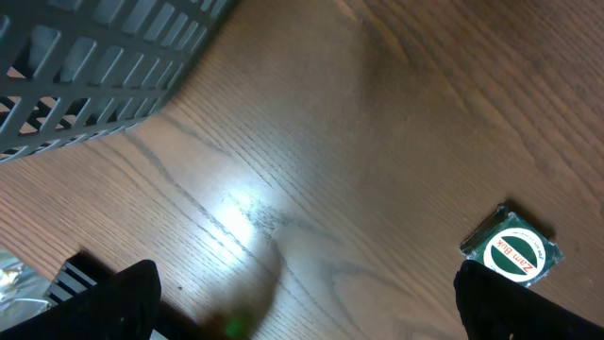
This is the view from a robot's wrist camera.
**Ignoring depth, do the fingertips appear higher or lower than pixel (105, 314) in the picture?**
higher

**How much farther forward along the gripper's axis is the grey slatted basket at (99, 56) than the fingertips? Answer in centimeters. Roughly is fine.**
11

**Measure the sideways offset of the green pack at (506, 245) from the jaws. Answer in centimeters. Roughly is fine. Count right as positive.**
20

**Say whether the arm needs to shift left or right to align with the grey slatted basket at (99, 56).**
left

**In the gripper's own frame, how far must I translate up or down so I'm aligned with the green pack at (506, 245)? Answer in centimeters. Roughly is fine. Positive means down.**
12

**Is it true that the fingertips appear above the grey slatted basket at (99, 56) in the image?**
no

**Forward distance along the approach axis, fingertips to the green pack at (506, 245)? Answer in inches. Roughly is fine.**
6

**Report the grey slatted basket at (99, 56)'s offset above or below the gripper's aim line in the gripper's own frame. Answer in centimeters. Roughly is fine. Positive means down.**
-6

